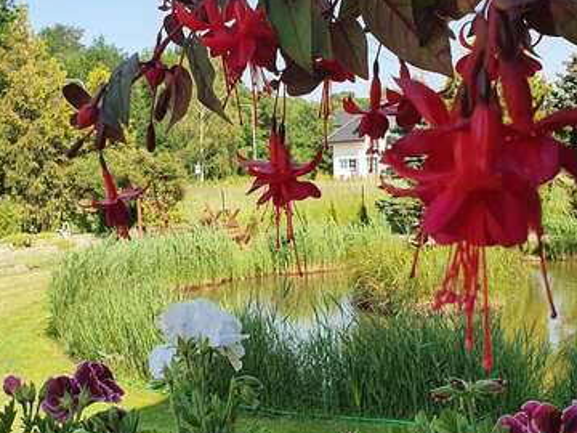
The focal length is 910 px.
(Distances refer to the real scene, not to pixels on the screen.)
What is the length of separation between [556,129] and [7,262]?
36.3 ft

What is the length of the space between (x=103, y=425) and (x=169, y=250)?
19.7 ft

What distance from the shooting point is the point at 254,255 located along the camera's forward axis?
7.96 m

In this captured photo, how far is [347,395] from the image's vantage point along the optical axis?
14.1 feet

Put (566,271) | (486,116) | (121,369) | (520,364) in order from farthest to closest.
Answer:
(566,271) > (121,369) > (520,364) > (486,116)

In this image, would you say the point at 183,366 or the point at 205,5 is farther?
the point at 183,366

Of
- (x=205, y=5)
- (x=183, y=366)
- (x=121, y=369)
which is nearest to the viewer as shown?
(x=205, y=5)

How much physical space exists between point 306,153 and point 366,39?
1619 centimetres

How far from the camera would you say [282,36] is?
333mm

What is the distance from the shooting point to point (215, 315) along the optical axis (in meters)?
1.41

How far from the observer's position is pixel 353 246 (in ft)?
26.1

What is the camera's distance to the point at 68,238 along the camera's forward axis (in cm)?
1276

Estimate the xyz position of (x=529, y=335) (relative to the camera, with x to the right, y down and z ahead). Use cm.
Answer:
(114, 56, 433)

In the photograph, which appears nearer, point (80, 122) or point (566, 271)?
point (80, 122)

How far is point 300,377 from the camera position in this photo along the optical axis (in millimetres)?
4402

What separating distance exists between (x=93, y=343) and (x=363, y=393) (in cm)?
186

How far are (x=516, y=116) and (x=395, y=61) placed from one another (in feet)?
0.65

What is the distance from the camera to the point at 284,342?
14.8 ft

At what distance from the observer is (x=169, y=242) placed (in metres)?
7.38

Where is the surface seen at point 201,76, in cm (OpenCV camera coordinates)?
(-5, -7, 47)

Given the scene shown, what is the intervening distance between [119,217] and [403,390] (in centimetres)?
379

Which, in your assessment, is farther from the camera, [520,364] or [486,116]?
[520,364]

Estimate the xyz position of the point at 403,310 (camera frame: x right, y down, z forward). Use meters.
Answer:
(0.57, 0.47, 4.56)
